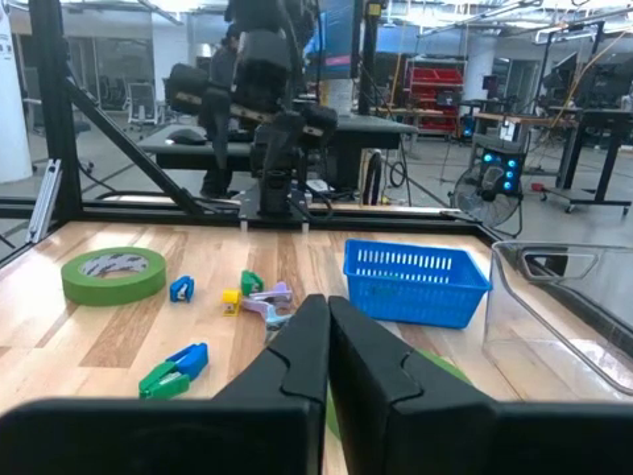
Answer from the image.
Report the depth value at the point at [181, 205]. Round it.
The camera is 74 centimetres from the point at [181, 205].

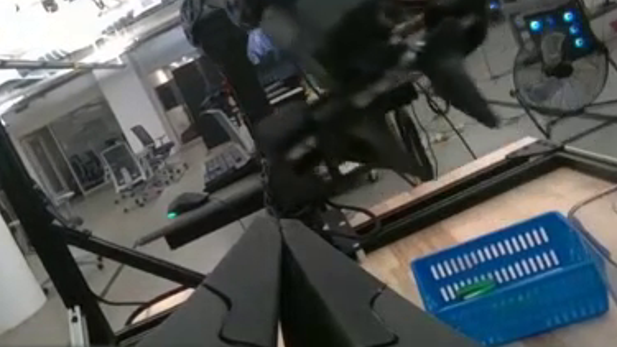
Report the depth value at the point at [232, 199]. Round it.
The camera is 120 centimetres from the point at [232, 199].

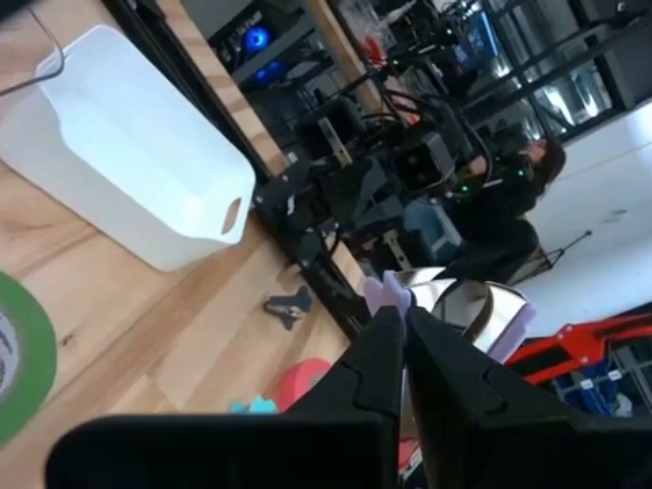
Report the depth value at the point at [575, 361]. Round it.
The camera is 49 centimetres from the point at [575, 361].

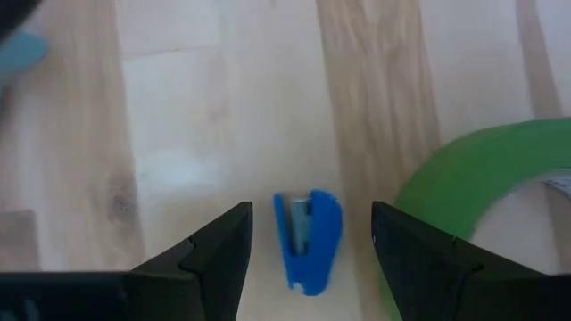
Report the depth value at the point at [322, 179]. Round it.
The camera is 12 centimetres from the point at [322, 179].

